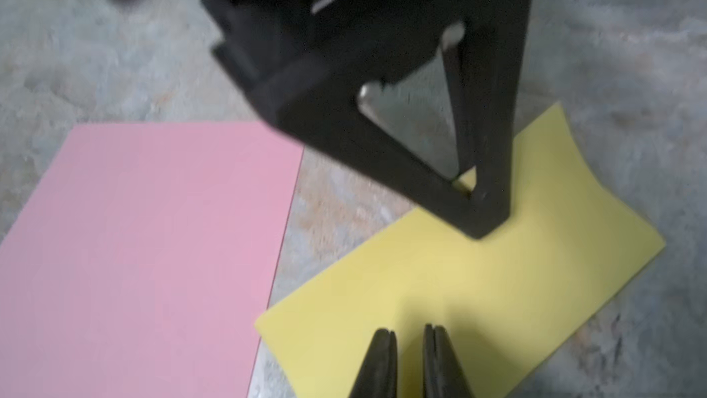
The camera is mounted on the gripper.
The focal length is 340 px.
You're trying to reach the pink paper @ <123, 280>. Move left or right?

Left.

You're trying to reach the yellow paper @ <513, 280>. Move left or right?

Right.

How far from the camera would you say the pink paper @ <123, 280> is?

13 cm.

remaining TCP advance to the yellow paper @ <513, 280>?

2 cm.

